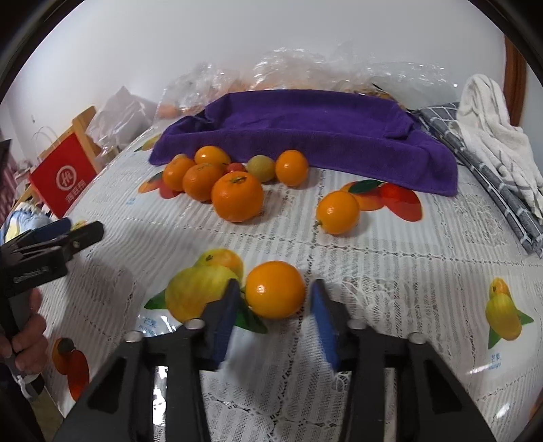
the small orange at 238,194 width estimate = 39 millimetres
depth at the purple towel = 182 millimetres
